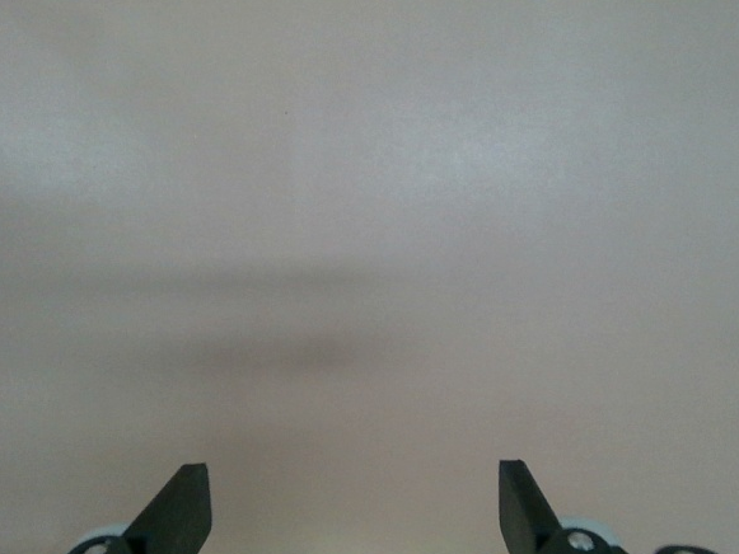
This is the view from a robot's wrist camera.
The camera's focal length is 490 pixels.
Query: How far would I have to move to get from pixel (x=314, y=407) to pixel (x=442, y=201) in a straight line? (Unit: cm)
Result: 31.5 cm
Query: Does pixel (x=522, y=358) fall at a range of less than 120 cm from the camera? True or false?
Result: True
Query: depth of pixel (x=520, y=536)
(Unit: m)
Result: 0.124 m
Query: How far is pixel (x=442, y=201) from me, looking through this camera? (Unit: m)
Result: 0.608 m
